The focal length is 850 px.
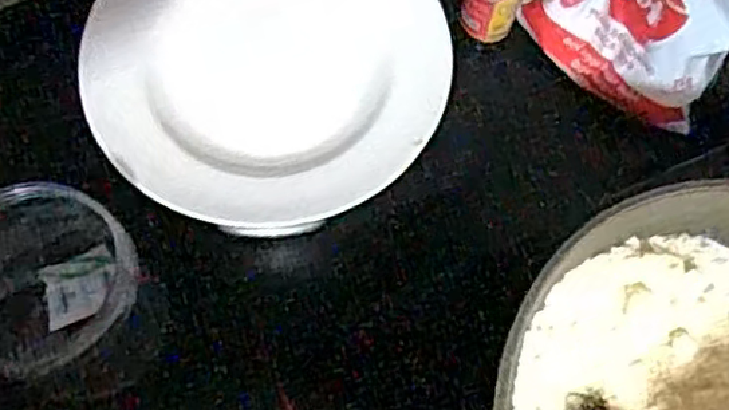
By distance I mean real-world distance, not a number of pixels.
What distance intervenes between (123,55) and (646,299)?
1.082ft

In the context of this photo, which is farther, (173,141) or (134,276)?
(134,276)

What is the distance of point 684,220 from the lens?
0.44 meters

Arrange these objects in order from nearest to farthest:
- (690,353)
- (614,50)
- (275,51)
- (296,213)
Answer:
(690,353), (296,213), (275,51), (614,50)

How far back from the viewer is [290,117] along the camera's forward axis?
514 millimetres

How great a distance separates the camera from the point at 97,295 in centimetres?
57.0

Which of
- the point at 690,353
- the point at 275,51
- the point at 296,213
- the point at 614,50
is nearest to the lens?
the point at 690,353

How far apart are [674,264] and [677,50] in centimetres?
18.9

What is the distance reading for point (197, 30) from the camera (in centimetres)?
52.9

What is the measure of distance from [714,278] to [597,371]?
8.0cm

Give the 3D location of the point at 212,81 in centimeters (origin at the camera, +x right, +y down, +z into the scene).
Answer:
(-9.2, -7.6, 51.9)

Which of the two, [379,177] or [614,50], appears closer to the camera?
[379,177]

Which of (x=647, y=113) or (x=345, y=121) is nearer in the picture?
(x=345, y=121)

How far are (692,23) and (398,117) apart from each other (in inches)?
8.22

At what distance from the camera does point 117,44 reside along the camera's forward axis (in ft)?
1.69

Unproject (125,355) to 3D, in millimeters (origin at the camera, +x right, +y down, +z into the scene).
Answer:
(-159, 99, 593)

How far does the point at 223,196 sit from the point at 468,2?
8.81 inches

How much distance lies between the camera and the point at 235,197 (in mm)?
487

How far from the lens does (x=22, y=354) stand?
1.886 feet

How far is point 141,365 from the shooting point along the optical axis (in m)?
0.60

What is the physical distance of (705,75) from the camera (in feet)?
1.88

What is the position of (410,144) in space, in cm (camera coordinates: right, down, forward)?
(2.7, -3.6, 48.8)

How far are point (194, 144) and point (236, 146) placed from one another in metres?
0.02
